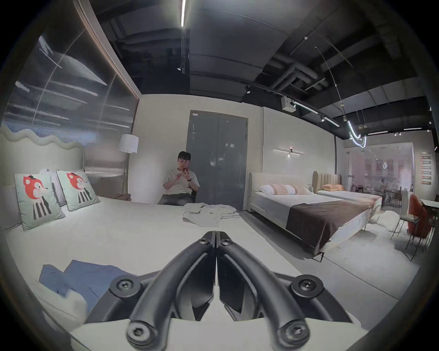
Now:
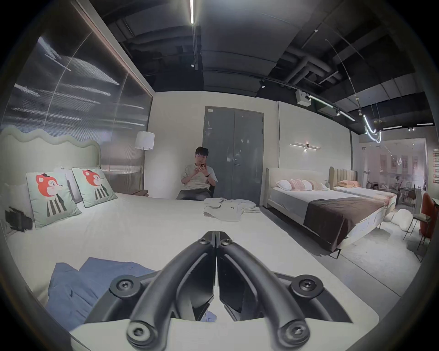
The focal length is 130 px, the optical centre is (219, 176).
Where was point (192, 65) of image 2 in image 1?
[179, 68]
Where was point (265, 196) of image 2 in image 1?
[248, 200]
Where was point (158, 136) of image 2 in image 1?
[142, 139]
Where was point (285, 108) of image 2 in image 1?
[270, 114]
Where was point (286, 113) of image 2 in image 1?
[271, 118]
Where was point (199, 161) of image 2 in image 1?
[181, 165]
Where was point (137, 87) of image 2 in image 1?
[124, 88]
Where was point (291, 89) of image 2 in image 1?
[276, 95]
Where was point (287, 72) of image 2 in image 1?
[273, 78]
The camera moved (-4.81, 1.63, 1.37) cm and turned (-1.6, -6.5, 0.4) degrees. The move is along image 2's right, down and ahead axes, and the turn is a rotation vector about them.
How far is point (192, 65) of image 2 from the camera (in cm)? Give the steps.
In image 1: (179, 68)
Lens distortion: too large to triangulate
Depth ≈ 158.5 cm
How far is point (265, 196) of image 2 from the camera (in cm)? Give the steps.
In image 1: (248, 200)
Lens distortion: small
Without the rotation = (248, 200) rotated by (1.6, 6.5, -0.4) degrees = (264, 197)
Disparity in x = 264 - 265 = -1 px, too small to triangulate
Depth ≈ 298.1 cm
